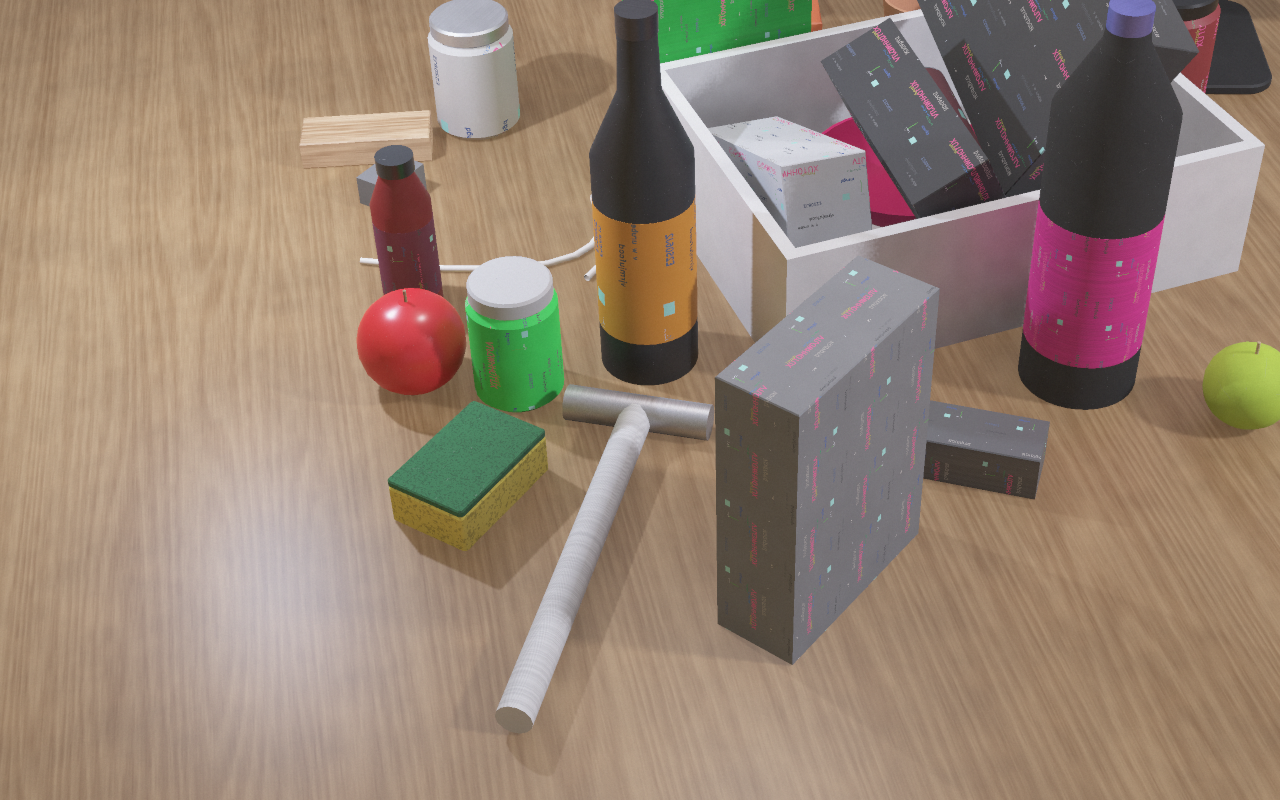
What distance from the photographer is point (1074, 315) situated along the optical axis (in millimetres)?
1317

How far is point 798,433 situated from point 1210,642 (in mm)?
337

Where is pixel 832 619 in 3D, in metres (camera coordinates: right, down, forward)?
(0.127, 0.145, 1.209)

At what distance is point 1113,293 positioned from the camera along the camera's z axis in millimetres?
1299

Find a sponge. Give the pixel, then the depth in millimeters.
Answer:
(468, 475), 1278 millimeters

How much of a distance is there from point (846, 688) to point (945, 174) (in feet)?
1.33

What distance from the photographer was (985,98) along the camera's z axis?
56.44 inches

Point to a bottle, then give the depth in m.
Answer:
[644, 215], 1.307 m

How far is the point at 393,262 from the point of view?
1449 millimetres

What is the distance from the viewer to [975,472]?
1297mm

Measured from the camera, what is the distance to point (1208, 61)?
5.274ft

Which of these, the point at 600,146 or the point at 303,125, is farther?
the point at 303,125

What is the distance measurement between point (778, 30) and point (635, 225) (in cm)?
34.3

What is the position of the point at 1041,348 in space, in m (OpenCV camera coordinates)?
(0.297, -0.038, 1.354)

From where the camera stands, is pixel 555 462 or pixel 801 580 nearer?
pixel 801 580

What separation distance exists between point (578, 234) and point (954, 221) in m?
0.35

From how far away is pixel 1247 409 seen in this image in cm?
131.1

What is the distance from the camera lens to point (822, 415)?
1.07 meters

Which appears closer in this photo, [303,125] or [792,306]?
[792,306]
